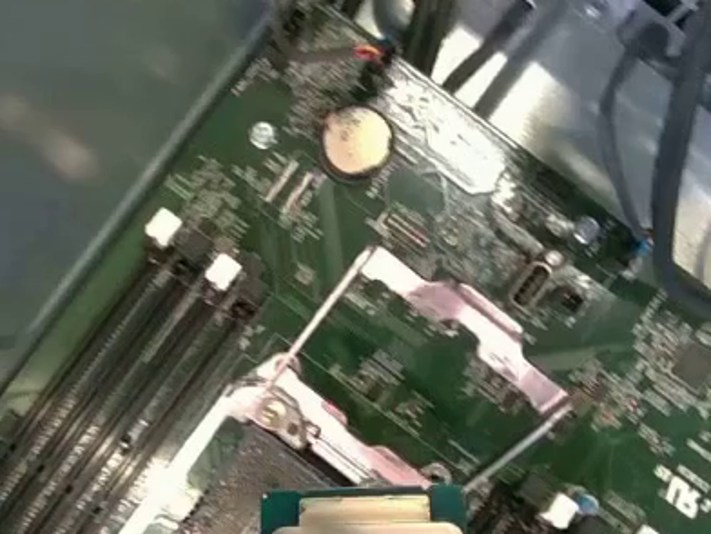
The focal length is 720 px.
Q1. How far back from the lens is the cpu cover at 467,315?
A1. Approximately 8.5 inches

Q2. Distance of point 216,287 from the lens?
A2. Approximately 7.9 inches

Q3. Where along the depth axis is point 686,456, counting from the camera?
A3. Approximately 8.5 inches

